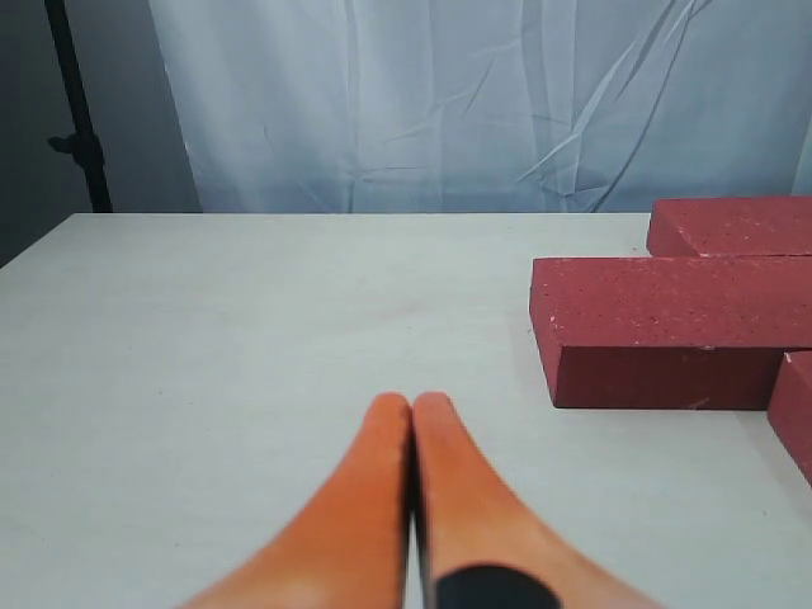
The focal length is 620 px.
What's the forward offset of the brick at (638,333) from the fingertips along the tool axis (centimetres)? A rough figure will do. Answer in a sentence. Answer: Only counting the approach direction, the brick at (638,333) is forward of the fingertip plane by 25 centimetres.
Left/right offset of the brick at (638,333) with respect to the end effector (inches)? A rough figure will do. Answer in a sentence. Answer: The lateral move that lines the hand up with the brick at (638,333) is 6 inches right.
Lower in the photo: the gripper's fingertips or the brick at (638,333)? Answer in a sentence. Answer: The gripper's fingertips are lower in the photo.
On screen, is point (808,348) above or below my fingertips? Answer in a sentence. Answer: In the image, point (808,348) is above the fingertips.
